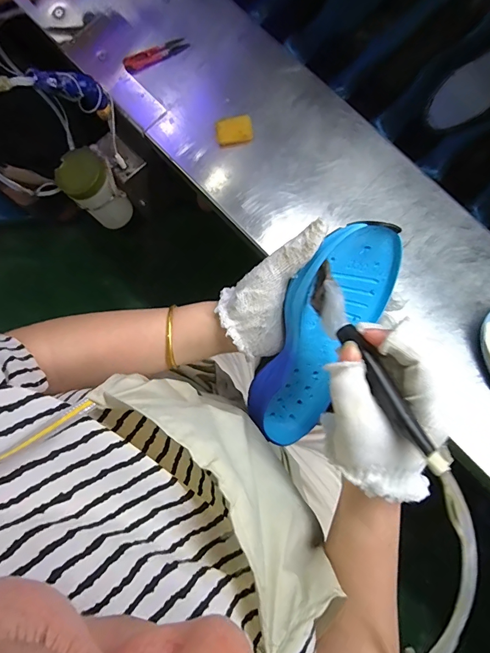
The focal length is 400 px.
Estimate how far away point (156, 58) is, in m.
0.593
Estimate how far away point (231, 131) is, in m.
0.555
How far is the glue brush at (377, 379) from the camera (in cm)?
27.4
